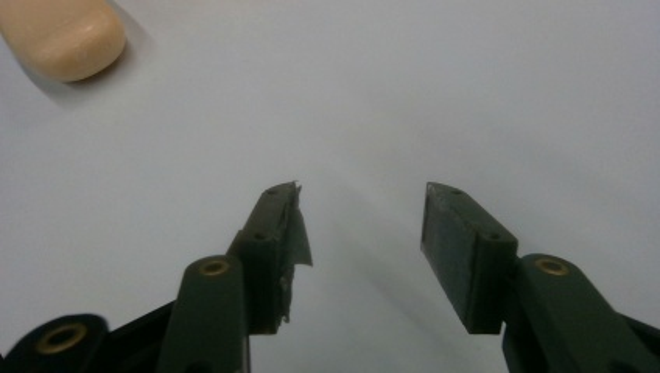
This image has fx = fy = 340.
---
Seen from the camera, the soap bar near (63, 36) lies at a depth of 0.18m.
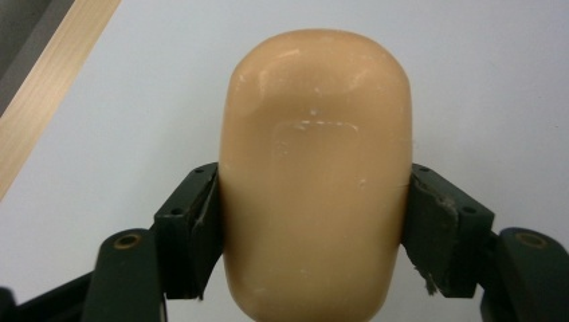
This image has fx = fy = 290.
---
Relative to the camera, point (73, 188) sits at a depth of 0.24m.
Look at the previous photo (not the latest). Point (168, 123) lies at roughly 0.18m from the camera.
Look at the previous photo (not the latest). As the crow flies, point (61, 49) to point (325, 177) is 0.16m.
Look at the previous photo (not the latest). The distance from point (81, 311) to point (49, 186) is 0.07m.
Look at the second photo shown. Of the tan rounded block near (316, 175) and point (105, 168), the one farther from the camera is point (105, 168).
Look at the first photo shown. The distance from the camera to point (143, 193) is 0.17m.
